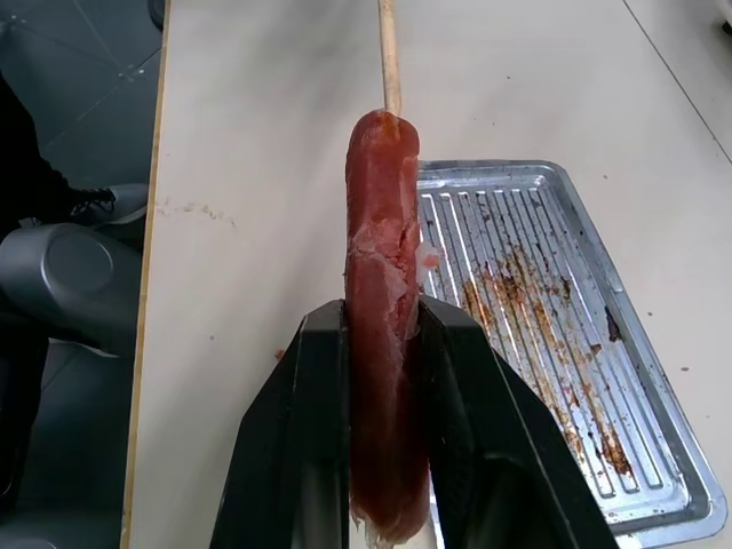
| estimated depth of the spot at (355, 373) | 8.2 centimeters |
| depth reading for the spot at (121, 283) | 40.3 centimeters |
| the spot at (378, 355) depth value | 8.0 centimeters |
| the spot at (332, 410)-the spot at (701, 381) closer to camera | the spot at (332, 410) |
